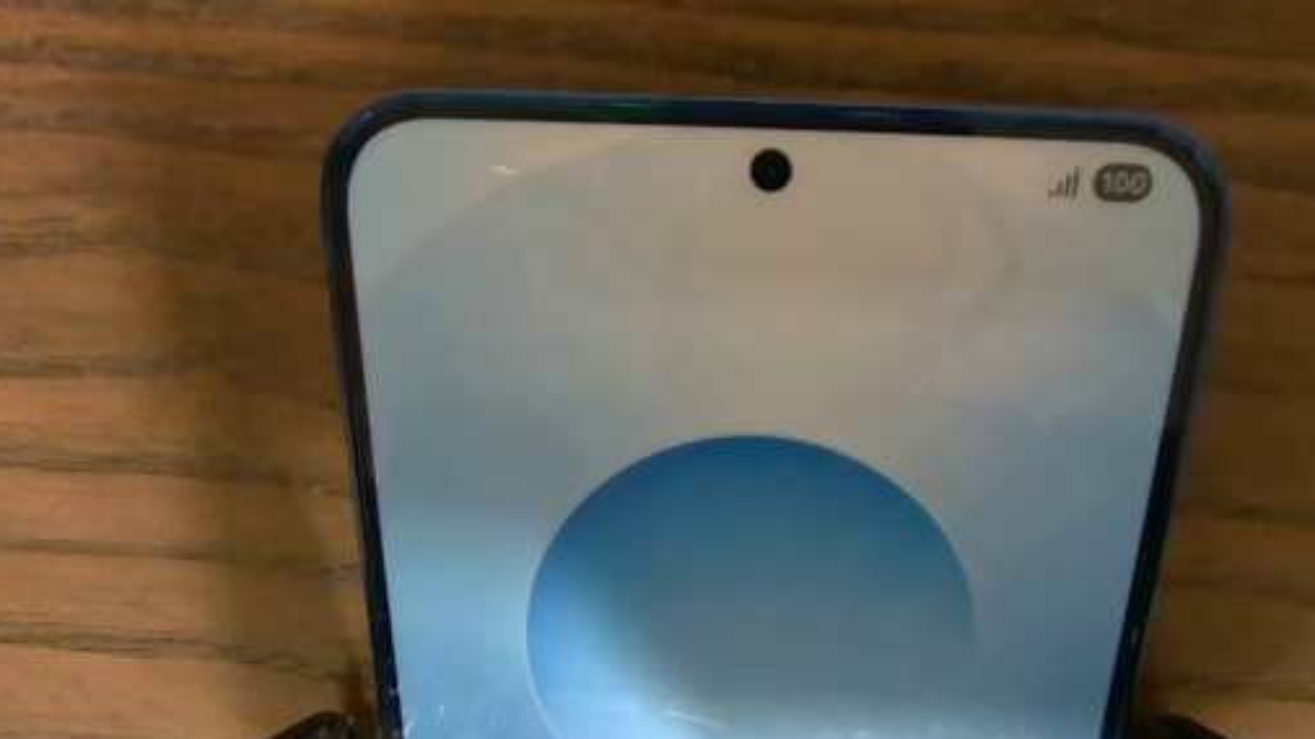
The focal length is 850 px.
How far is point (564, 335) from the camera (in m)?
0.073
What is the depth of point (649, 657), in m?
0.083
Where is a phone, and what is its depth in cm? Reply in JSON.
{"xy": [771, 346], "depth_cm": 7.3}
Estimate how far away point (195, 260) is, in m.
0.079
